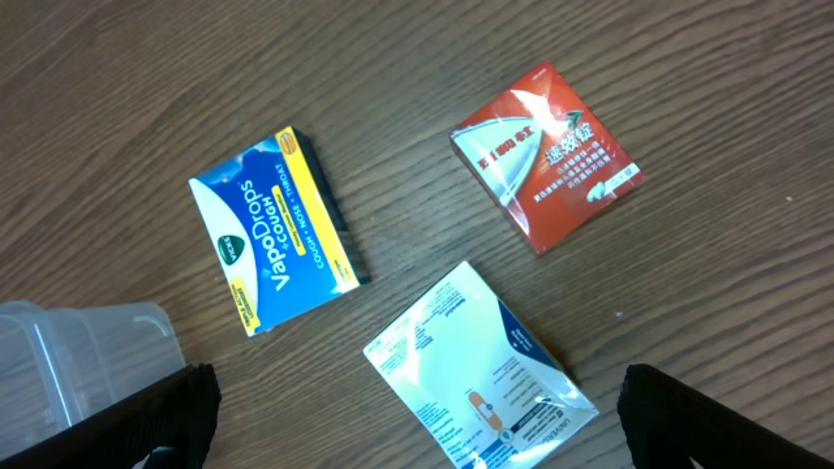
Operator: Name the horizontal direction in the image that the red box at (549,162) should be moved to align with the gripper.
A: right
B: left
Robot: B
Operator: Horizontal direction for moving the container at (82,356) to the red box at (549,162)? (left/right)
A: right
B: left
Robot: A
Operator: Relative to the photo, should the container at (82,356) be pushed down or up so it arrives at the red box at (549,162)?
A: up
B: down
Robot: A
